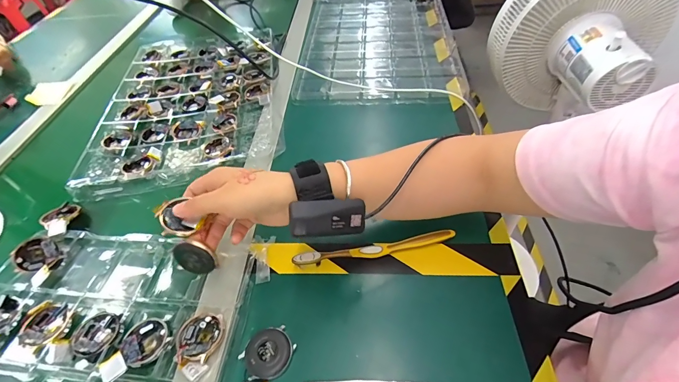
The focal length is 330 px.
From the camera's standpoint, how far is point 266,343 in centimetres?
31.2

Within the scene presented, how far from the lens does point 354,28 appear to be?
73.5 centimetres

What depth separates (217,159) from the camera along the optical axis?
1.605 feet

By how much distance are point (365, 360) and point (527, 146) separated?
241mm

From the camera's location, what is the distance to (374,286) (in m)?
0.355

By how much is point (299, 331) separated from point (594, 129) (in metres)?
0.301

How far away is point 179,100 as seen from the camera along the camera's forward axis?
0.614 meters

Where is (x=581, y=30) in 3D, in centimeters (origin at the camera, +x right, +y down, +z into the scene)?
(42.1, -28.0, 57.6)

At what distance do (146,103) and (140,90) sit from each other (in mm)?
69

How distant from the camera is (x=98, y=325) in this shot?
0.346 metres

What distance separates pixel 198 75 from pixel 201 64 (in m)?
0.041

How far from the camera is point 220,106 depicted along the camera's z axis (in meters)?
0.585

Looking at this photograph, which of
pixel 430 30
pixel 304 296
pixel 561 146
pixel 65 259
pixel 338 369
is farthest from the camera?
pixel 430 30

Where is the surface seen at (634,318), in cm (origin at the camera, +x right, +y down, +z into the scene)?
(20.9, 9.1, 23.5)

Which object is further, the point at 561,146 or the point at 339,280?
the point at 339,280

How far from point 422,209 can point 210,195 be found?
0.218 meters

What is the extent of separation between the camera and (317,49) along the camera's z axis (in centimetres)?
69.7

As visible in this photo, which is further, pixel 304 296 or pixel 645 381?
pixel 304 296

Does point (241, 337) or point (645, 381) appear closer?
point (645, 381)

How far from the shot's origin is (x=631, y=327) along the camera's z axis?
0.772ft

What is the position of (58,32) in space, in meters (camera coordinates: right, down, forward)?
(-0.869, -0.490, 1.024)

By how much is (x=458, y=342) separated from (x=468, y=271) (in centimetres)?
7.6

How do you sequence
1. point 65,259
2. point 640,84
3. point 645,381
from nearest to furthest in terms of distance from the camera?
point 645,381, point 65,259, point 640,84
